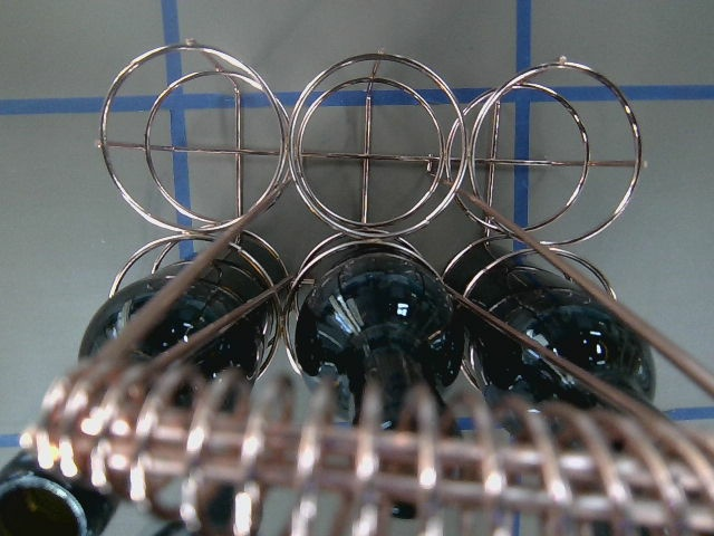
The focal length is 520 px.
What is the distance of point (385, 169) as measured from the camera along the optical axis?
1.178 ft

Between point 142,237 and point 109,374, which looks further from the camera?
point 142,237

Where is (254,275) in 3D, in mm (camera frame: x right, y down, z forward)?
(-59, 6, 279)

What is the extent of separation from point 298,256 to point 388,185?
0.265ft

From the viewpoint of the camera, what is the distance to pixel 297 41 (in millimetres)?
345

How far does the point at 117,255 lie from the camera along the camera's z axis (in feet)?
1.193

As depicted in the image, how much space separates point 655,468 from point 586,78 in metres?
0.315

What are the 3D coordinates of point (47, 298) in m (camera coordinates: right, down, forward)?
(-0.226, 0.024, 0.367)

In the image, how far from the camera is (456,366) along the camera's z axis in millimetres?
213

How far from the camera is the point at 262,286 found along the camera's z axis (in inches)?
10.93

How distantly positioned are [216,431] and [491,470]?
0.061 meters

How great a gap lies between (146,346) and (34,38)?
0.275 metres

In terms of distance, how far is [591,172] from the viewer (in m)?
0.365

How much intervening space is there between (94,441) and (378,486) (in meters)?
0.066

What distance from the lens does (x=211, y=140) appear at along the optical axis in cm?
35.3

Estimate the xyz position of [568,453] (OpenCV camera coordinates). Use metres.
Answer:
(0.045, 0.042, 0.114)

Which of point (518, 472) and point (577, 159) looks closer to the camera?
point (518, 472)

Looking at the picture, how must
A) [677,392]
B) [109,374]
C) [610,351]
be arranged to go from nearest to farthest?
[109,374] < [610,351] < [677,392]

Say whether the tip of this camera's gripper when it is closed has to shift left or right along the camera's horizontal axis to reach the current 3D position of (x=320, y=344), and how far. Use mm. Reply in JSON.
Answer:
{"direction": "left", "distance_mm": 28}

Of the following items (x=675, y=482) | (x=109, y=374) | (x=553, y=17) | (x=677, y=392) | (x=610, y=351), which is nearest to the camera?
(x=675, y=482)

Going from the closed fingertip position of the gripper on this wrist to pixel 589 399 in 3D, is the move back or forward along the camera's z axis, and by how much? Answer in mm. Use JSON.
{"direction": "forward", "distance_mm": 22}

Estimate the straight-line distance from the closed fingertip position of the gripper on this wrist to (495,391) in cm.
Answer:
8.2

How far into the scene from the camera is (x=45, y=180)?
0.354 meters

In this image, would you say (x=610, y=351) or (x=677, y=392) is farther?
(x=677, y=392)

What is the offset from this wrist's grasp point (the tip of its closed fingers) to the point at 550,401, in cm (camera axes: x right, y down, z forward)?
(6.1, -0.8, 3.7)

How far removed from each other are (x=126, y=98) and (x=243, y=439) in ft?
1.012

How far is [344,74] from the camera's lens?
34.8 cm
